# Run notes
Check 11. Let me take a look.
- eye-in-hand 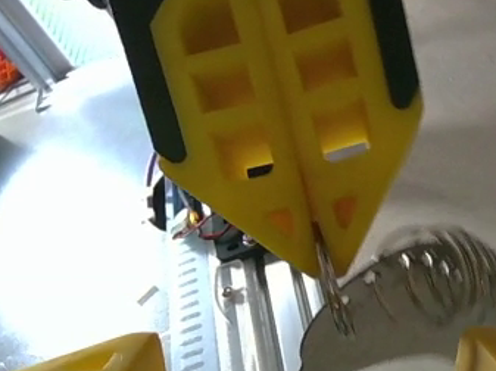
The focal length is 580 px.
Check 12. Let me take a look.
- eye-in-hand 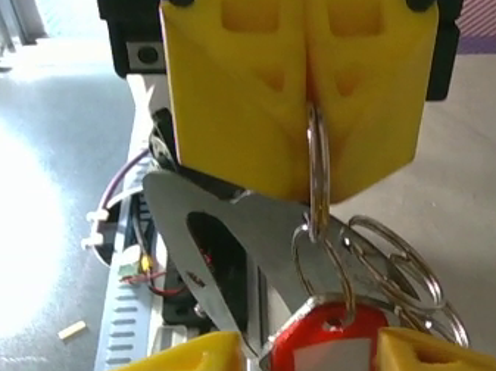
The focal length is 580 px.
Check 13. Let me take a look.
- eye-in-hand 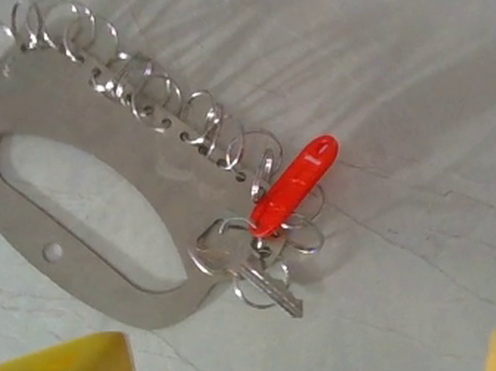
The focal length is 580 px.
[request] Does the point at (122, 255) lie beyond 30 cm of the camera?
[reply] No.
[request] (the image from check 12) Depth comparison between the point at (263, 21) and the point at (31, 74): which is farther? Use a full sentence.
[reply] Of the point at (263, 21) and the point at (31, 74), the more remote from the camera is the point at (31, 74).
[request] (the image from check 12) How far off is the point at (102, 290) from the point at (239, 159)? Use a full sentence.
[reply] Taking depth into account, the point at (239, 159) and the point at (102, 290) are 43.8 cm apart.
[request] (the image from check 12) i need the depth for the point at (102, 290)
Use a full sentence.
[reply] The distance between the lens and the point at (102, 290) is 51.2 cm.
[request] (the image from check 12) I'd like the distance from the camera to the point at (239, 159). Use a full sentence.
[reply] Seen from the camera, the point at (239, 159) lies at a depth of 10.2 cm.
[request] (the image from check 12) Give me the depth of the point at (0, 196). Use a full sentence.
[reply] The depth at the point at (0, 196) is 58.0 cm.
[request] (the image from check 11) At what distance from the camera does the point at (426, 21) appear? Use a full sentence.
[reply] The point at (426, 21) has a depth from the camera of 60.1 cm.
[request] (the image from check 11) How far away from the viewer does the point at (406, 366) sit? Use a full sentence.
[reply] The estimated depth of the point at (406, 366) from the camera is 39.5 cm.
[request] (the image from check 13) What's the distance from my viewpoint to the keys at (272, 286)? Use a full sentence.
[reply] From the lens, the keys at (272, 286) are about 23.4 cm away.
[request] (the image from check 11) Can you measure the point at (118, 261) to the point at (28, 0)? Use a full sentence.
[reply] As the crow flies, the point at (118, 261) to the point at (28, 0) is 39.3 cm.
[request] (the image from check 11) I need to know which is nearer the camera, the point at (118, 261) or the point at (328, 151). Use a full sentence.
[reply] The nearer to the camera, of the point at (118, 261) and the point at (328, 151), is the point at (328, 151).
